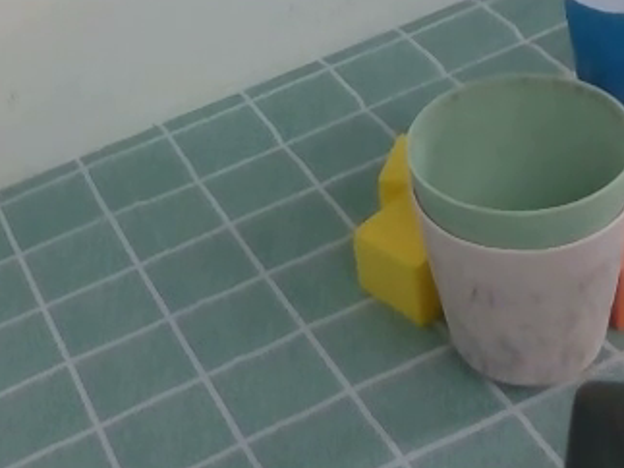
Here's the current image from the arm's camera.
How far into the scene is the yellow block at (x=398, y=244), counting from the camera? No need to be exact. Looks like 20 in.
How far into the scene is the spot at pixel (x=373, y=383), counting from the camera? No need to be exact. Looks like 19 in.
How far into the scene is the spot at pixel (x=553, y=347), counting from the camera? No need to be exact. Looks like 18 in.
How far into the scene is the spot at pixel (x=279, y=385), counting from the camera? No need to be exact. Looks like 20 in.
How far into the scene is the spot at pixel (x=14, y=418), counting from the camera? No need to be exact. Looks like 20 in.
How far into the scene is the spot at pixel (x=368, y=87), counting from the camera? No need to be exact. Looks like 26 in.
